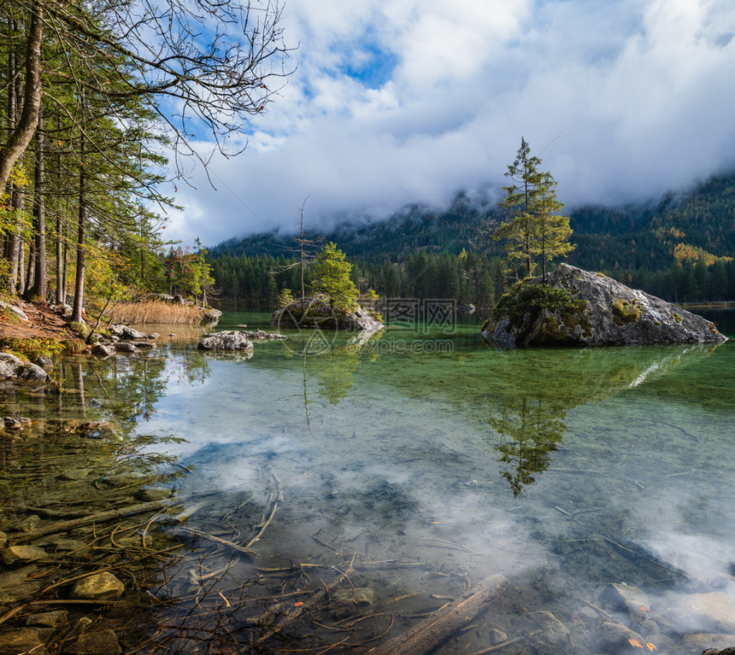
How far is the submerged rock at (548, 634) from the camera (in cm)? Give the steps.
Edge pixels: (527, 637), (569, 637)
True span ~ 22.4 cm
Span in the image = 569 - 527 = 42 px
Focal length ~ 370 px
Distance from the camera = focal length * true span / span in the image = 370 * 22.4 / 42 = 197.3 cm
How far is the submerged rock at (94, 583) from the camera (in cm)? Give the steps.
Edge pixels: (72, 588), (124, 588)
True span ~ 30.5 cm
Span in the image = 124 - 72 = 52 px
Distance from the camera = focal length * true span / span in the image = 370 * 30.5 / 52 = 217.0 cm
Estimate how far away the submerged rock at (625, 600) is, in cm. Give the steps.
Edge pixels: (603, 590), (649, 613)
True span ~ 30.3 cm
Span in the image = sqrt((649 - 603)**2 + (613 - 590)**2) = 51 px
Distance from the camera = focal length * true span / span in the image = 370 * 30.3 / 51 = 219.8 cm
